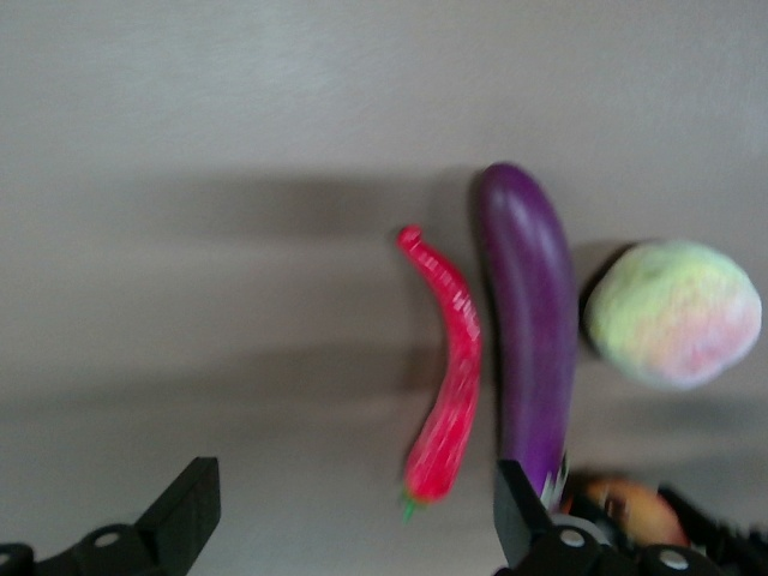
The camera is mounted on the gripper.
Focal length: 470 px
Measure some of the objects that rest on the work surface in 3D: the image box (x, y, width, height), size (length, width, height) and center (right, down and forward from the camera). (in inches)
- green and pink peach: [582, 240, 180, 150]; [2.8, 2.3, 2.5]; [5.7, 0.4, 9.7] in
- red chili pepper: [397, 226, 84, 294]; [6.4, 1.6, 1.0]; [1.2, 1.9, 10.1] in

